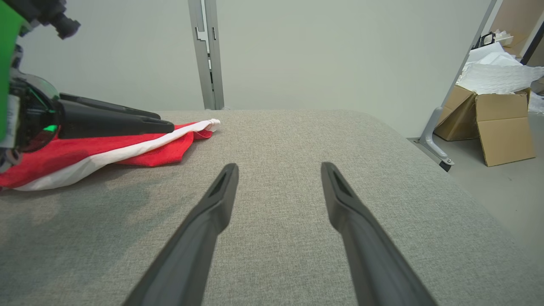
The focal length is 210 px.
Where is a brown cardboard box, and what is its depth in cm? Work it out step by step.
Pixel: (484, 116)
Opposite edges: (484, 158), (487, 94)
Size in pixels = √((487 − 484)² + (158 − 94)²) = 64 px
Real size ≈ 32.5 cm
Distance from the camera = focal length × real size ÷ size in pixels = 210 × 32.5 ÷ 64 = 106.6 cm
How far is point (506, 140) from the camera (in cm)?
106.8
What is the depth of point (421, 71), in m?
0.781
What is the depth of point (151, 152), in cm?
27.2
